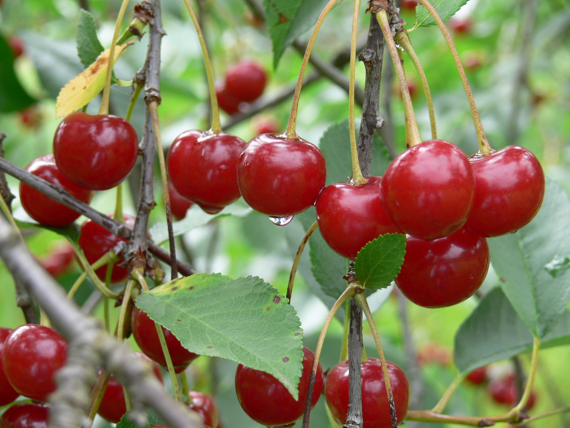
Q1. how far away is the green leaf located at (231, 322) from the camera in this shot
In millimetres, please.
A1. 160mm

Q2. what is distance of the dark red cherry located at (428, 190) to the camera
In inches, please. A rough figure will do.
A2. 6in

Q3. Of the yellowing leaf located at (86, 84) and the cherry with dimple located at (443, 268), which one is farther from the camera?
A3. the yellowing leaf

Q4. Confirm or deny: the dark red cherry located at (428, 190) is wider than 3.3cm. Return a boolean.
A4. false

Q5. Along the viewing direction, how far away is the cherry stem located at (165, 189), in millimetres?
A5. 177mm

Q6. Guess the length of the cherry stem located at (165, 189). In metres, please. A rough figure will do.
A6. 0.04m

